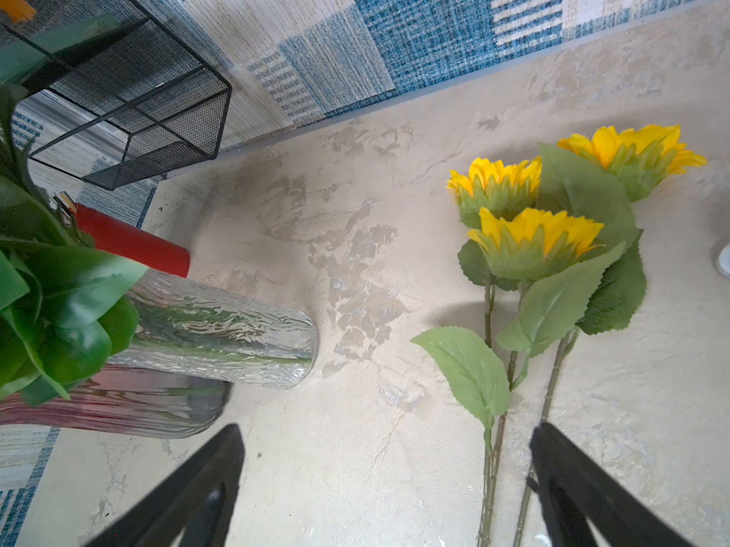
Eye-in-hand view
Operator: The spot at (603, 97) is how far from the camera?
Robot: 27 cm
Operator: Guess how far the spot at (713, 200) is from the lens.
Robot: 21 cm
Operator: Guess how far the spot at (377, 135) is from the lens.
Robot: 42 cm
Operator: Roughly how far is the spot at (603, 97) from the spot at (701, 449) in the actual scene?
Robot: 28 cm
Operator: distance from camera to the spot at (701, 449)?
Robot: 18 cm
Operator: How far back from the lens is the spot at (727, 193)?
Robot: 21 cm
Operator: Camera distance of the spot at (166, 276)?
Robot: 25 cm
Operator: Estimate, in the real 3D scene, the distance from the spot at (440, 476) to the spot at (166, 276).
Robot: 27 cm
